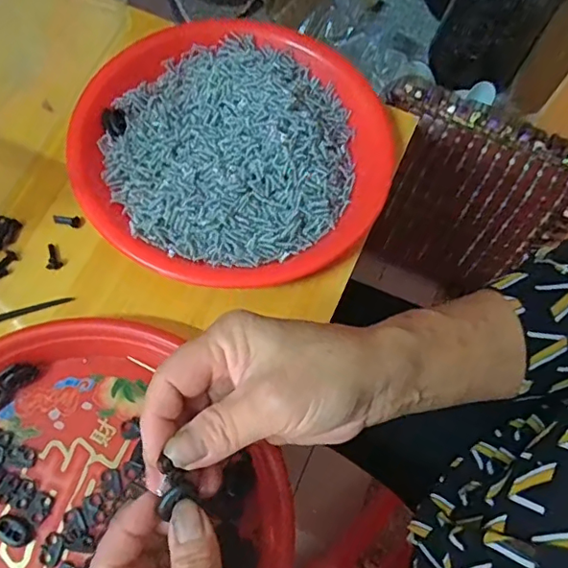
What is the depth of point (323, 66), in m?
0.377
